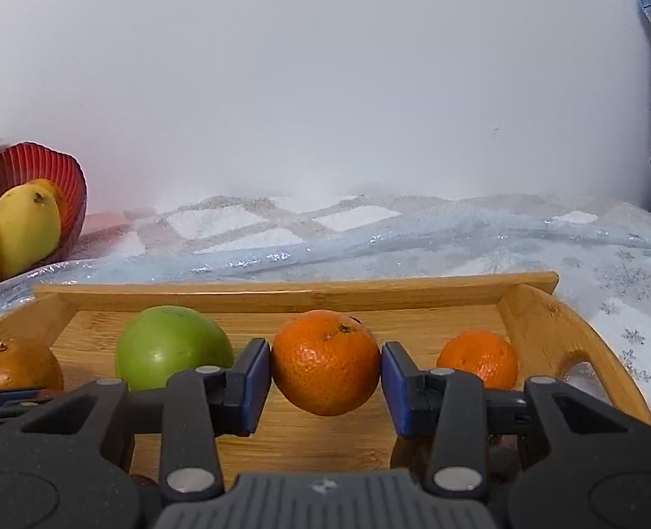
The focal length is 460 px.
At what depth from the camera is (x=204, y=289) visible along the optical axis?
302 mm

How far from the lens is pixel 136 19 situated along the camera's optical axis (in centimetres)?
48.5

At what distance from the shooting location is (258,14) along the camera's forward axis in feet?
1.579

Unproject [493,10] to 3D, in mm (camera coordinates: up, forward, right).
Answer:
(301, 459, 201)

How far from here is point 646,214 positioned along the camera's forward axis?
0.452 m

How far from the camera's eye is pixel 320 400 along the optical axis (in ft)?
0.443

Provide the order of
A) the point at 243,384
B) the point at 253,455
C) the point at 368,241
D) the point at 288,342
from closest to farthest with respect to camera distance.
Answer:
the point at 243,384 < the point at 288,342 < the point at 253,455 < the point at 368,241

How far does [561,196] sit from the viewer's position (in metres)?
0.545

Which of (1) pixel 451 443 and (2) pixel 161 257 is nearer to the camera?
(1) pixel 451 443

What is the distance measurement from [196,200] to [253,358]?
517 mm

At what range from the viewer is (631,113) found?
500 mm

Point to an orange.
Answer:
(325,361)

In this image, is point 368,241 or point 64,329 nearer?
point 64,329

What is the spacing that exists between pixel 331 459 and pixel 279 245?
0.764 feet

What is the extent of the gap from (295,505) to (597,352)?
193mm

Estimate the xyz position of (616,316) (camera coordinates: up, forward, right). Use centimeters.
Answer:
(-3.9, 27.4, 20.4)

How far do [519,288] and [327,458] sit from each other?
0.160 metres

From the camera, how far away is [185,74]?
1.706 ft
